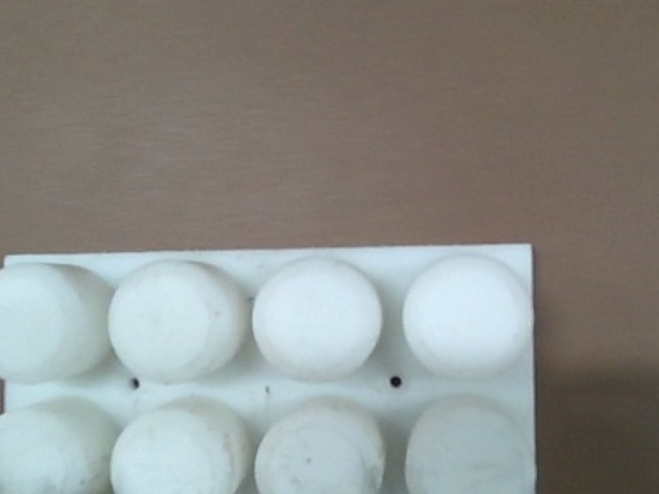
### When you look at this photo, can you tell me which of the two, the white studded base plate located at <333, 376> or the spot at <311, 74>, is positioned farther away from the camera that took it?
The spot at <311, 74>

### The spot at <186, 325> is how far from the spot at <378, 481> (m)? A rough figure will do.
Around 0.05 meters

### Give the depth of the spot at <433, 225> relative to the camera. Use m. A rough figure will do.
Around 0.16 meters

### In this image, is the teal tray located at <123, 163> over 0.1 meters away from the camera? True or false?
I don't see a teal tray.

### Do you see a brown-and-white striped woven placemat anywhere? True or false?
False

